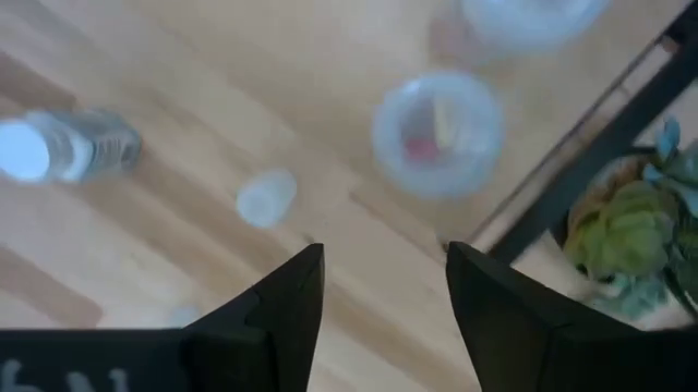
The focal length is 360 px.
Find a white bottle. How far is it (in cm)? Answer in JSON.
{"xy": [69, 147], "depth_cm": 23.6}
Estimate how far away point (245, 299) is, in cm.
6.9
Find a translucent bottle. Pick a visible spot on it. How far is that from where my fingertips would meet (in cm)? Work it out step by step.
Where the fingertips would meet: at (386, 258), depth: about 10.9 cm
Translucent bottle: at (437, 123), depth: about 29.0 cm
Ahead = object depth - fingertip depth = 29.0 - 10.9 = 18.1 cm
Right of the fingertips: about 6.0 cm
Down from the fingertips: about -7.9 cm
Distance = sqrt(ahead^2 + right^2 + down^2) = sqrt(18.1^2 + 6.0^2 + (-7.9)^2) = 20.6 cm
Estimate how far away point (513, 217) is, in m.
0.31
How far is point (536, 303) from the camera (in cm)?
6.7
